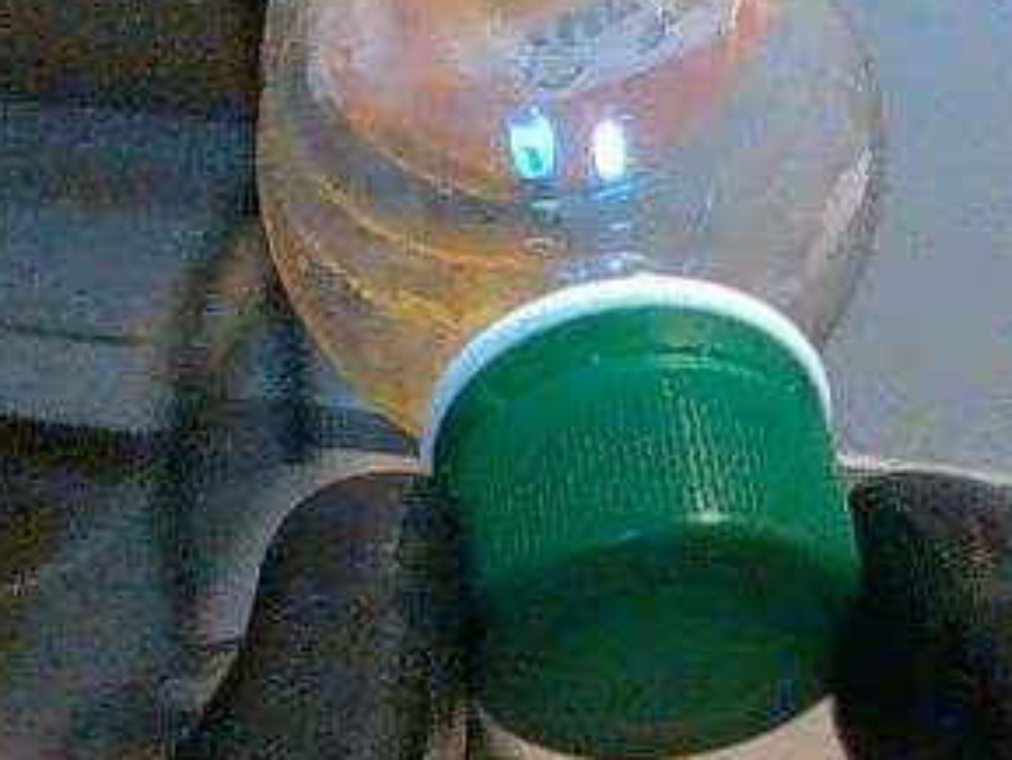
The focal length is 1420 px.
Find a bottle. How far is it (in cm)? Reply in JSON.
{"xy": [569, 96], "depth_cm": 11.4}
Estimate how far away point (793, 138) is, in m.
0.12
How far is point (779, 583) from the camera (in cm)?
8.7
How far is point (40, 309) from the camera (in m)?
0.90
